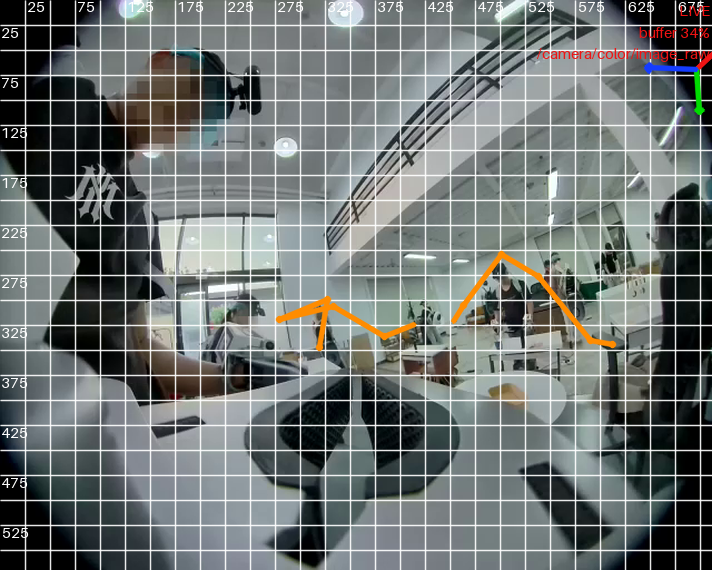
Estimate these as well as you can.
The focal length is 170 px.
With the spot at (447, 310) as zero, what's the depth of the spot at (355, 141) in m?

-3.01

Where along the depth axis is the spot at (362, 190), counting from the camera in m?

2.86

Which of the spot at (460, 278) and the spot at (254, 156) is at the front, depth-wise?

spot at (254, 156)

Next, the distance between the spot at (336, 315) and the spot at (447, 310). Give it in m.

4.40

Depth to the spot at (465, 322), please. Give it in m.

5.48

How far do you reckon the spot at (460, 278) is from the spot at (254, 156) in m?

7.33

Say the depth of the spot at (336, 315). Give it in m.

4.16

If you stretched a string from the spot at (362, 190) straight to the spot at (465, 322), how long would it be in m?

5.61

